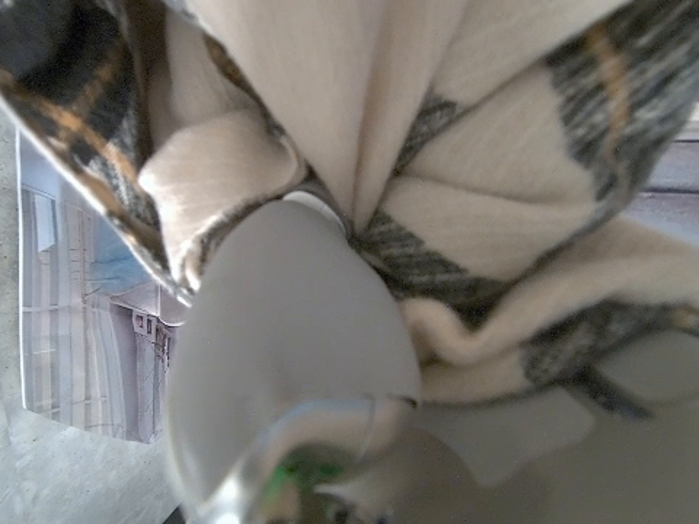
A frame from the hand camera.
Measured from the camera, point column 89, row 438 is 93 cm away.
The estimated depth of point column 32, row 248 from the camera is 65 cm.
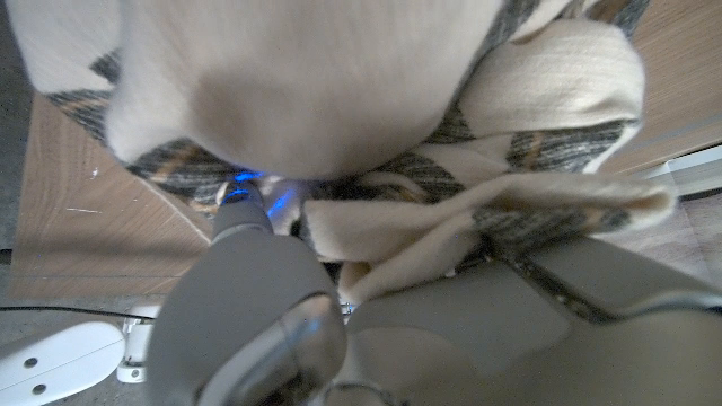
Measured from the camera, point column 129, row 235 is 34 cm away.
The estimated depth of point column 104, row 261 from the camera is 42 cm.
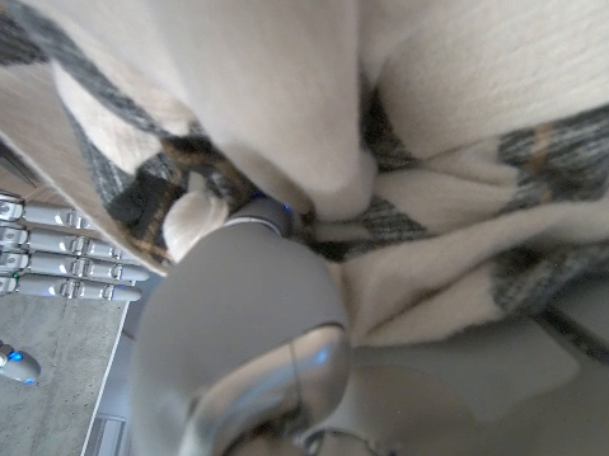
Measured from the camera, point column 135, row 314 is 73 cm away.
The estimated depth of point column 41, row 362 from the camera is 70 cm.
